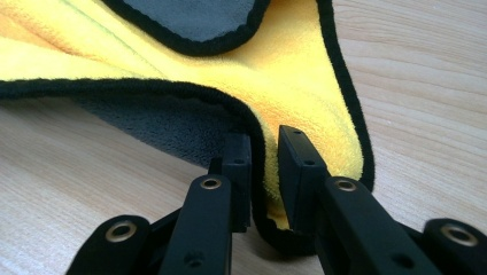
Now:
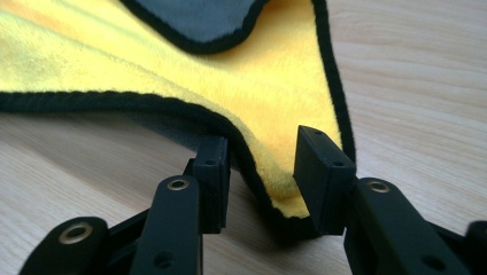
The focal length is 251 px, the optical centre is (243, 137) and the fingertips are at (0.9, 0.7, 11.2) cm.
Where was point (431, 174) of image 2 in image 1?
[422, 181]
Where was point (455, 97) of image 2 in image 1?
[448, 101]
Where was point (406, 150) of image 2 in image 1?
[397, 155]
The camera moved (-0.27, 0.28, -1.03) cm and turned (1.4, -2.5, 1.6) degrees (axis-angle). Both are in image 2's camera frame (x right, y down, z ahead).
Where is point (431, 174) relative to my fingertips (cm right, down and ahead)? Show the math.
In image 1: (422, 181)
Lens distortion: small
Without the rotation = (422, 181) rotated by (-1.4, 2.5, -1.6) degrees = (441, 184)
Disparity in x = 441 - 431 = 10 px
Pixels from centre = 441 - 243 = 198 px
Depth = (focal length * move right - pixels from centre * move ahead) / disparity = (251 * (-0.27) - 198 * (-1.03)) / 10 = (-67.77 - (-203.94)) / 10 = 136.17 / 10 = 13.6 cm
Right of the camera = (x - centre x) * depth / focal length = (431 - 243) * 13.6 / 251 = 10.2 cm
Down from the camera = (y - centre y) * depth / focal length = (174 - 137) * 13.6 / 251 = 2.0 cm
Offset = (right, down, depth) - fingertips = (10.2, 2.0, 13.6) - (0.9, 0.7, 11.2) = (9.3, 1.3, 2.4) cm
If I closed now, would that point be between the fingertips? no
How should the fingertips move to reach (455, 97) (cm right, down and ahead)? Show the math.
In image 1: (448, 101)
Lens distortion: small
Without the rotation = (448, 101) rotated by (-1.4, 2.5, -1.6) degrees = (465, 100)
Disparity in x = 465 - 455 = 10 px
Pixels from centre = 465 - 243 = 222 px
Depth = (focal length * move right - pixels from centre * move ahead) / disparity = (251 * (-0.27) - 222 * (-1.03)) / 10 = (-67.77 - (-228.66)) / 10 = 160.89 / 10 = 16.1 cm
Right of the camera ≈ 13.8 cm
Down from the camera ≈ -2.6 cm
Offset = (right, down, depth) - fingertips = (13.8, -2.6, 16.1) - (0.9, 0.7, 11.2) = (12.9, -3.3, 4.9) cm
If I closed now, would that point be between the fingertips? no
